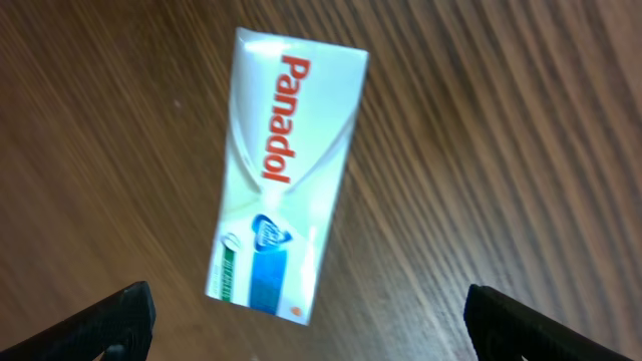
Let me know the depth of point (389, 31). 13 cm
From this vantage point, how far off is point (544, 128)? 13 cm
Report the depth value at point (459, 298). 16 cm
the depth at point (81, 87)? 18 cm
Which sits in front relative to the camera, point (543, 282) or point (354, 295)? point (543, 282)
In this picture, how far from the camera is point (200, 32)? 15 cm
How far is point (389, 31) from point (543, 282)? 13 cm
